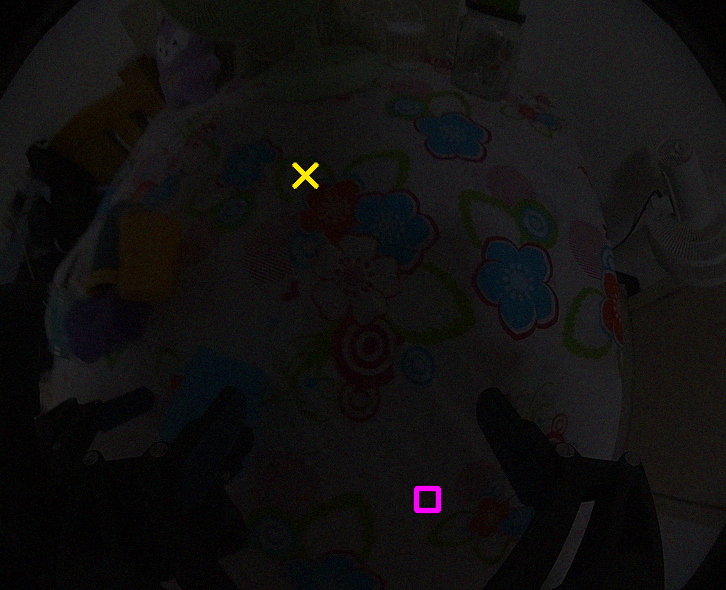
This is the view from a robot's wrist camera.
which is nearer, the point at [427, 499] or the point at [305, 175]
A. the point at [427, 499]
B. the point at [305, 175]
A. the point at [427, 499]
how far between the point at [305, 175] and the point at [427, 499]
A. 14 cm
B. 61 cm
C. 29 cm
C. 29 cm
